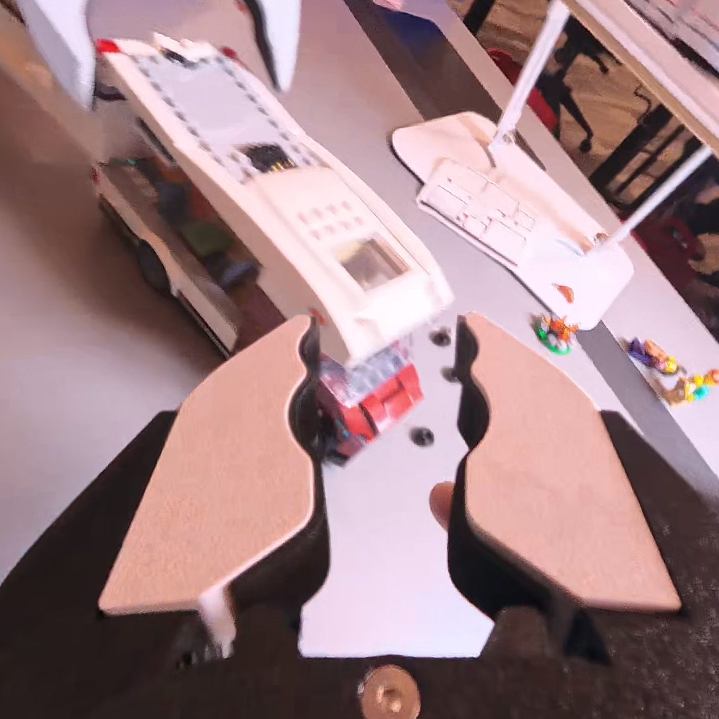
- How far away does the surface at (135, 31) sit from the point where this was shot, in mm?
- ~343mm
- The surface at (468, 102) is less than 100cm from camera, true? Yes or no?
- Yes
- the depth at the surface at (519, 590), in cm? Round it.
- ~7cm
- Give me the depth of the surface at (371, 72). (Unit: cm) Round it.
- ~45cm
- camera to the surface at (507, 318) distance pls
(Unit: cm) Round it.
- ~34cm
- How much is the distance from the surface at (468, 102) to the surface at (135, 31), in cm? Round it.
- ~31cm
